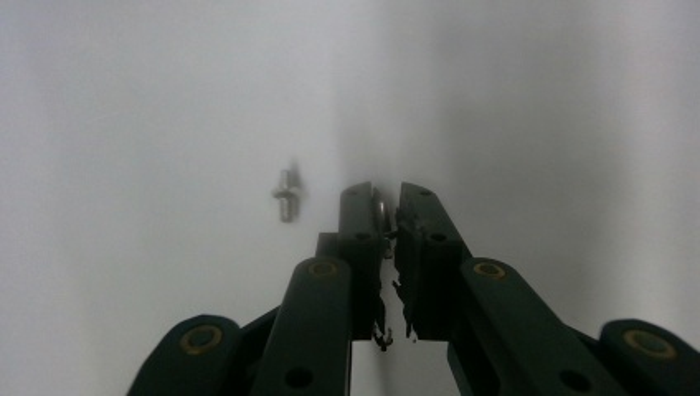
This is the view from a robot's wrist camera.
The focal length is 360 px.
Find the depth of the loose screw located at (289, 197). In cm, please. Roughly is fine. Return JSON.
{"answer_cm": 12}
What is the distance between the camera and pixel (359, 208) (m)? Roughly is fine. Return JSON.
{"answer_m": 0.09}
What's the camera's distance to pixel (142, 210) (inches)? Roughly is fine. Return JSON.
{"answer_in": 5}
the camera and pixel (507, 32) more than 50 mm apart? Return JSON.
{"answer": true}
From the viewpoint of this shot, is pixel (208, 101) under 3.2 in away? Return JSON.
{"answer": false}
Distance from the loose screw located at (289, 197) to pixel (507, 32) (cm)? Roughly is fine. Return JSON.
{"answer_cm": 9}
